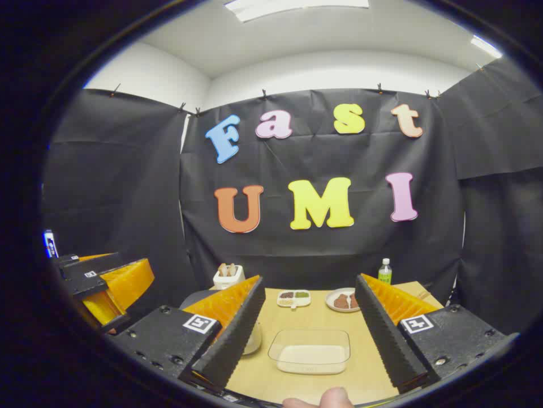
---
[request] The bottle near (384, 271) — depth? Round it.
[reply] 62 cm
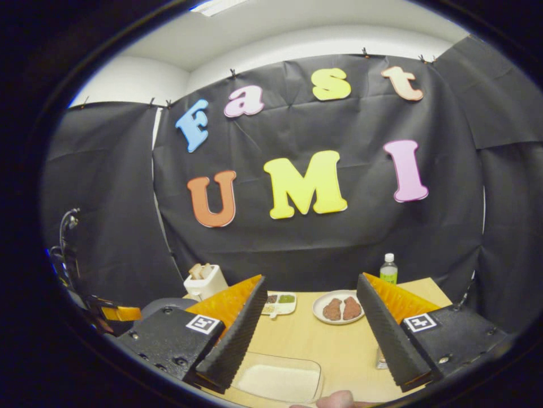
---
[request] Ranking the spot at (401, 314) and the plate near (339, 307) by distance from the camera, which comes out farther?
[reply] the plate near (339, 307)
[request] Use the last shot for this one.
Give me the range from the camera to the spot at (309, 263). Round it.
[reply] 79 cm
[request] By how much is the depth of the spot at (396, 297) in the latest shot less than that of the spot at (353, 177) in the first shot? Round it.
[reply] 86 cm
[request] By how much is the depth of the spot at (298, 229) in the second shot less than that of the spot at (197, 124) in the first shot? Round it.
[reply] 36 cm
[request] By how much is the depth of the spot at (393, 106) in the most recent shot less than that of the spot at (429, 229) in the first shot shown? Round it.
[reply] 12 cm
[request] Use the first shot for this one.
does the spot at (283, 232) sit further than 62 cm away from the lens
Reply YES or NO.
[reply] YES
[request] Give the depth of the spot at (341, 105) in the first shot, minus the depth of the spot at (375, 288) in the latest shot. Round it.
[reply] 86 cm
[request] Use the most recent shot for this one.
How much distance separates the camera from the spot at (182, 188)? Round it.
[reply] 97 cm
